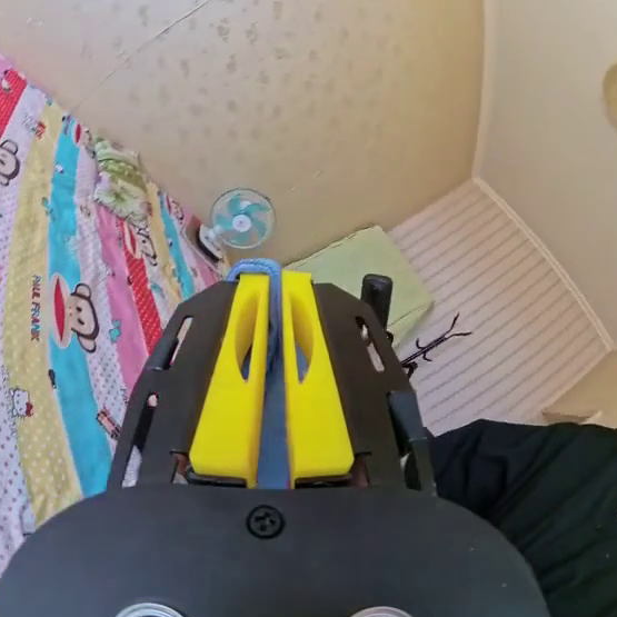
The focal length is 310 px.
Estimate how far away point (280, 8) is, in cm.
111.9
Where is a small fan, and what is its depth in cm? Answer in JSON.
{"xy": [240, 217], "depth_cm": 167.2}
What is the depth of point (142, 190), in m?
1.26
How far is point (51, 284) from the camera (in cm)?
65.2
